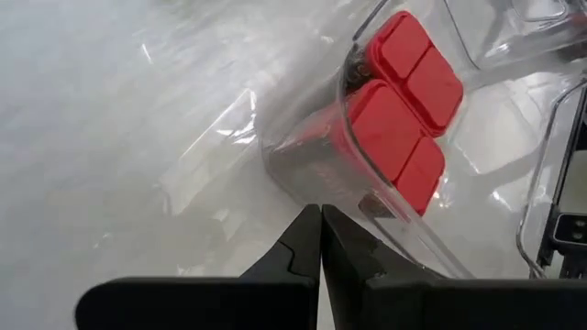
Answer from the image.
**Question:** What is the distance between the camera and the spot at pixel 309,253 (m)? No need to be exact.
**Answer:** 0.07

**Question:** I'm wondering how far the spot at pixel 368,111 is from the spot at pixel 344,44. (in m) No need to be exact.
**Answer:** 0.15

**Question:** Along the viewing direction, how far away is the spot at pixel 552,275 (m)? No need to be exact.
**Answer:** 0.35

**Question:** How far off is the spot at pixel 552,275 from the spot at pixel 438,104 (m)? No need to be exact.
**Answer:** 0.34

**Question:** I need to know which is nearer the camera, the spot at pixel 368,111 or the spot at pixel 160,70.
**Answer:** spot at pixel 368,111

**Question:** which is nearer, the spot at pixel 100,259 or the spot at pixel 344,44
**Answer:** spot at pixel 100,259

